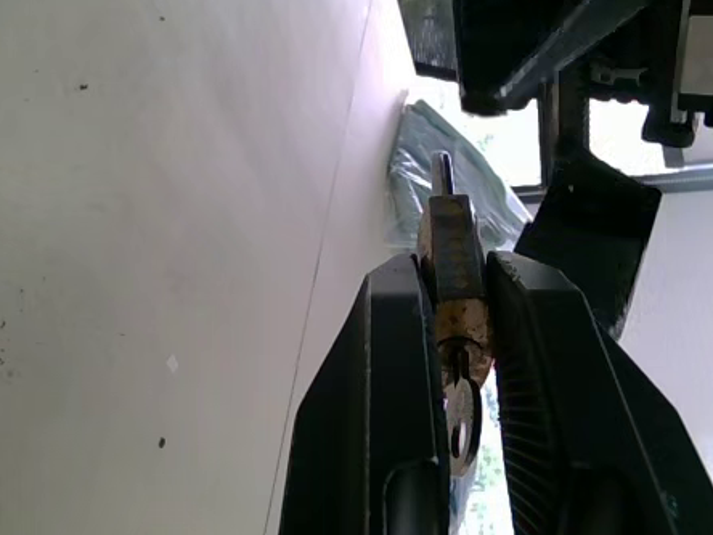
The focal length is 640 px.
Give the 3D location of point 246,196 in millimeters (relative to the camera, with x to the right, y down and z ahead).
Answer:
(-55, -36, 317)

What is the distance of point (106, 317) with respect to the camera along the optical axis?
0.679ft

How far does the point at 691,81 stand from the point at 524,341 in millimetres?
95

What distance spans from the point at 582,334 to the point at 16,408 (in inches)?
6.03

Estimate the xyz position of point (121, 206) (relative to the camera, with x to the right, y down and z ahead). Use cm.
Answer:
(-8.2, -2.1, 21.9)

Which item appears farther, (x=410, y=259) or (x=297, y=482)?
(x=410, y=259)

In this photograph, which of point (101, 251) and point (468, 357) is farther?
point (101, 251)

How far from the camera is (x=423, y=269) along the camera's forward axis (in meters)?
0.102

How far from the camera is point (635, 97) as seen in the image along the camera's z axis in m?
0.145

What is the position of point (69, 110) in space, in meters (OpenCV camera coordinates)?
(-0.090, -0.050, 0.195)

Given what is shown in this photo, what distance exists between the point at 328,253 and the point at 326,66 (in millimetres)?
139

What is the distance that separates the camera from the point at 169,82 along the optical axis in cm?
25.1

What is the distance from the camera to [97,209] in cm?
20.7

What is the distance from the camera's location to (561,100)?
15.0cm

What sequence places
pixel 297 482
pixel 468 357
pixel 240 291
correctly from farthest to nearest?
pixel 240 291, pixel 468 357, pixel 297 482

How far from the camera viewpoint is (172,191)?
25.1 centimetres

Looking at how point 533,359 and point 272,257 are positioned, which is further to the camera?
point 272,257

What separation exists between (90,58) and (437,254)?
0.160 meters

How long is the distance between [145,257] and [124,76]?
66 mm

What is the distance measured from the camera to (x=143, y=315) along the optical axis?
227 millimetres

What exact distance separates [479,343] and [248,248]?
236mm

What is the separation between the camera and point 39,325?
0.178 m

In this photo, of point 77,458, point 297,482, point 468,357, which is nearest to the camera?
point 297,482
